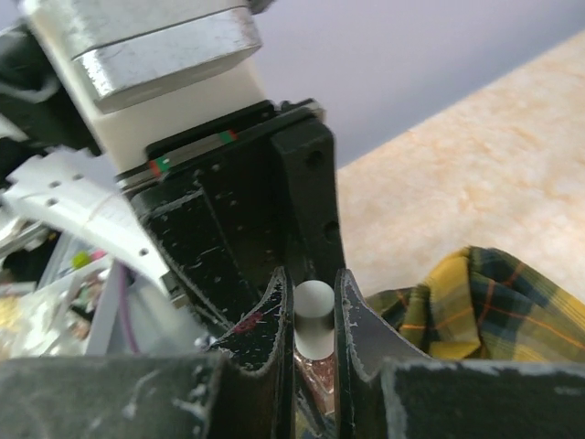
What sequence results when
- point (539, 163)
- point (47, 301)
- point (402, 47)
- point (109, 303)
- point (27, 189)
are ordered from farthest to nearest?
point (47, 301) > point (109, 303) > point (402, 47) > point (539, 163) > point (27, 189)

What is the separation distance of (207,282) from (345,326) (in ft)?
0.228

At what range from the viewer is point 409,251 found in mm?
480

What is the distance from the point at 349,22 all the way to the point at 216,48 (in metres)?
0.580

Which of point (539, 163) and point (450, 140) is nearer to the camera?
point (539, 163)

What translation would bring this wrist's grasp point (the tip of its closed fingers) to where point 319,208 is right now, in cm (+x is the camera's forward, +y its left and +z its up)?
(0.6, 0.0, 2.6)

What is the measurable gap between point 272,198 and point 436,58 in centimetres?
60.9

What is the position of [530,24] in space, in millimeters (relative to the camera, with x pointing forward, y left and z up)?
(634, -406, 334)

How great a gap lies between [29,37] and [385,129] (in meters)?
0.588

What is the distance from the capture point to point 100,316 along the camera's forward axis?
2.198 ft

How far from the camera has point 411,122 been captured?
713 mm

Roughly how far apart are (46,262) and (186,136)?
1237 millimetres

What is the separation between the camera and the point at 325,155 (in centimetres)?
14.4

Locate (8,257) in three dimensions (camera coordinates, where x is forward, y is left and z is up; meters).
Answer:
(1.240, 0.833, -0.112)

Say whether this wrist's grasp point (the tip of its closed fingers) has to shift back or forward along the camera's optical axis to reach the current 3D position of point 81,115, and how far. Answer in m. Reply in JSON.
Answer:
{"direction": "forward", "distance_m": 0.077}

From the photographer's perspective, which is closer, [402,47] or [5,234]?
[402,47]

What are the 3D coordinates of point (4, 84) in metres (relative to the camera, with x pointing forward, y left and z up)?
(0.224, 0.152, 0.072)

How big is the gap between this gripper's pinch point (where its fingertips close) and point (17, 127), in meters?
0.215

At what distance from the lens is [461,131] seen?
1.909 ft

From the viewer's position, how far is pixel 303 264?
168mm

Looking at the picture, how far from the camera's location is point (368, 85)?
0.663m

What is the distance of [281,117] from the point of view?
0.477 feet

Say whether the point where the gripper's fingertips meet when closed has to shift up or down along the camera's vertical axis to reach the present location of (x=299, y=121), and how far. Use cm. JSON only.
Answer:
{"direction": "up", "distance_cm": 5.7}

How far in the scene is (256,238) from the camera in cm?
17.0

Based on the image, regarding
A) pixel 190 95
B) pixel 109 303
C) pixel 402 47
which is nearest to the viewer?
pixel 190 95

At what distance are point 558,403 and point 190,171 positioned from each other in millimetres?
122

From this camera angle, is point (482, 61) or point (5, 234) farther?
point (5, 234)
